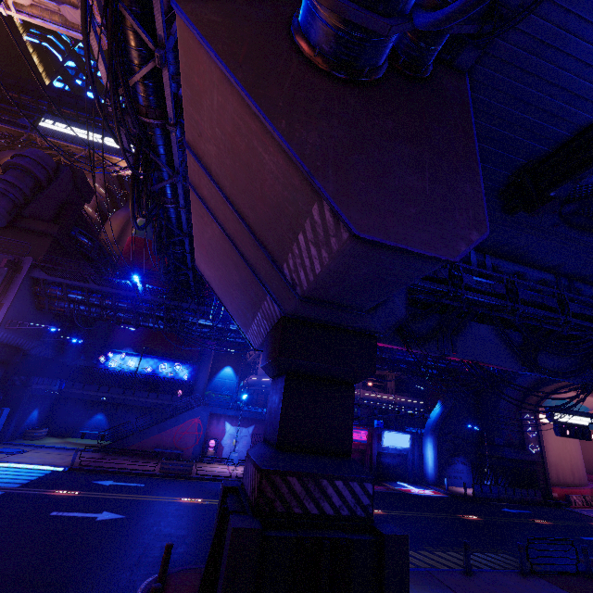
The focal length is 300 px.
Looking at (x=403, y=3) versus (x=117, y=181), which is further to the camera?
(x=117, y=181)

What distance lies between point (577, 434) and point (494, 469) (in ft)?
53.6

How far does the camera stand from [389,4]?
4340 mm

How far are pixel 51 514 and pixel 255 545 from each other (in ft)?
40.5

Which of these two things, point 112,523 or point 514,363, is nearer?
point 112,523

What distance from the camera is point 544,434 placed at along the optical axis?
1313 inches

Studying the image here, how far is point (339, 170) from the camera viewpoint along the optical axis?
4.53m

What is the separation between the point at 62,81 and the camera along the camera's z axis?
254 feet

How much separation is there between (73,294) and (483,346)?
92.9ft

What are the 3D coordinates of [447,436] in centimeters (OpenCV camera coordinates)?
(1661, 1539, 3250)

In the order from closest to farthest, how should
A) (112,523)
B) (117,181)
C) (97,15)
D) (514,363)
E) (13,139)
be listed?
(112,523) → (514,363) → (97,15) → (13,139) → (117,181)

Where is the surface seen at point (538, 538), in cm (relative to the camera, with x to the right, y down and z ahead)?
(1046, 1046, 1280)

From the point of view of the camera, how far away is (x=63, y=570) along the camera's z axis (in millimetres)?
8844

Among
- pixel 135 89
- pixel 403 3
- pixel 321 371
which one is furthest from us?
pixel 135 89

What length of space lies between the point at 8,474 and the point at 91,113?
54053 mm

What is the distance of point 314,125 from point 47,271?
1027 inches

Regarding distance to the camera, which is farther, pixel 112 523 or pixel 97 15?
pixel 97 15

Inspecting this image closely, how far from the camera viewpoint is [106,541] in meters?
10.9

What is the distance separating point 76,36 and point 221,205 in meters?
19.3

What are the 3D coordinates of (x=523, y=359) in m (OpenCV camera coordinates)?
(11.01, 3.03, 14.35)

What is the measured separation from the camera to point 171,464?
69.3 ft

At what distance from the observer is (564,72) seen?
262 inches

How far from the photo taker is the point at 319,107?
4.86 m
